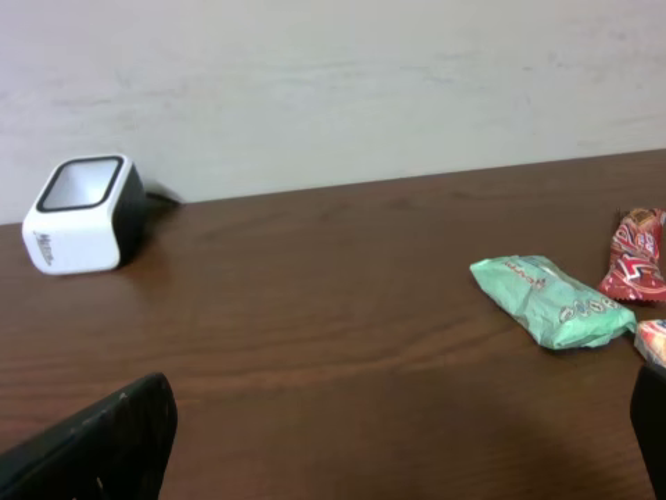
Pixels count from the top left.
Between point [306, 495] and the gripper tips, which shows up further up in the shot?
The gripper tips
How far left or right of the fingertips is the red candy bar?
Right by 18.5 centimeters
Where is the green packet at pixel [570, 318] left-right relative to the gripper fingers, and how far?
Right by 12.0 centimeters
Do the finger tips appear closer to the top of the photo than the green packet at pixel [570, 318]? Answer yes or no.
No
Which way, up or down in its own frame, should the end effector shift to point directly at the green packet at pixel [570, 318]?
Down
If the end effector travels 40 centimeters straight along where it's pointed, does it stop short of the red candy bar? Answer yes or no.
No
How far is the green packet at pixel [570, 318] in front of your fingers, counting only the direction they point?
19.2 centimeters
